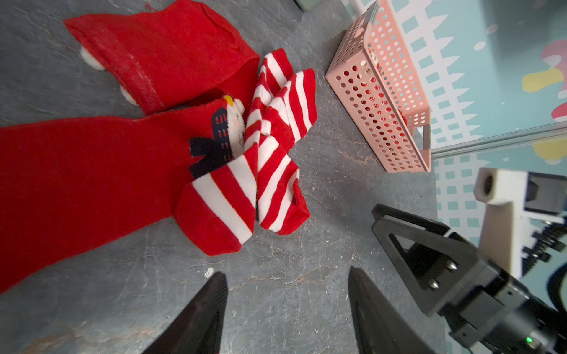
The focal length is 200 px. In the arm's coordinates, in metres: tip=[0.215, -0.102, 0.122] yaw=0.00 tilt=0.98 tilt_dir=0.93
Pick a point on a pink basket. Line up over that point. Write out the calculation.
Pink basket: pixel (379, 90)
Where the gripper would land: (203, 258)
Gap right in the image ~ 0.228 m
Gap up in the image ~ 0.225 m
Image right, in the arm's axes = (cos(yaw), sin(yaw)) = (cos(0.00), sin(0.00)) = (1.000, 0.000)
Image up, in the arm's axes = (-sin(yaw), cos(yaw)) = (0.000, 1.000)
Move = gap right * image right + gap up * image up = 0.228 * (1.000, 0.000) + 0.225 * (0.000, 1.000) = (0.228, 0.225) m
New position = tip + move = (0.215, -0.102) + (0.228, 0.225) = (0.443, 0.123) m
Distance to move = sqrt(0.228**2 + 0.225**2) = 0.320 m
Already lined up (within 0.02 m)? 0.320 >= 0.02, so no
